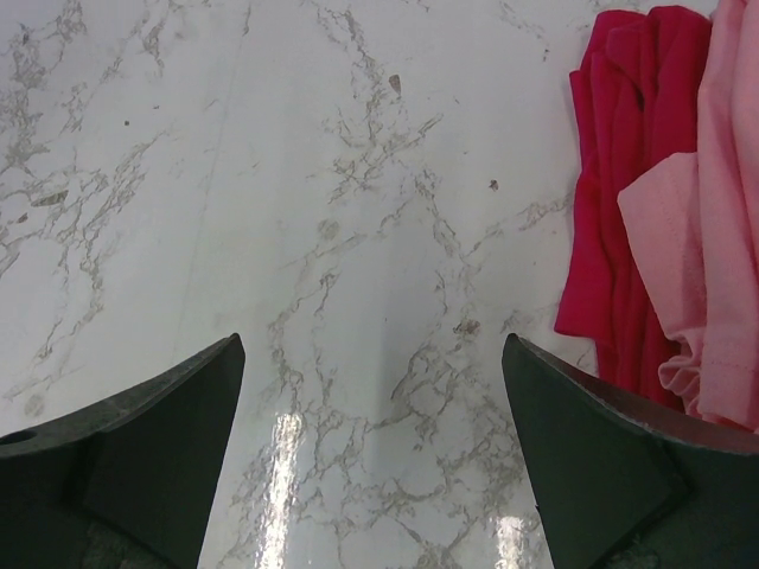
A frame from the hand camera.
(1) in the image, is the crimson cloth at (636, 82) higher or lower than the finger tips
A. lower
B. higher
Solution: B.
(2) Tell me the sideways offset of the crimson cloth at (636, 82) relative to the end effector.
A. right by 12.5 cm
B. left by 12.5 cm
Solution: A.
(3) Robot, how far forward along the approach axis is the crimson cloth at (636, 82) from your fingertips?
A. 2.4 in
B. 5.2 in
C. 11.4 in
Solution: B.
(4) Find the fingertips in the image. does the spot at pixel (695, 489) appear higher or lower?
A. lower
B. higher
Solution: A.
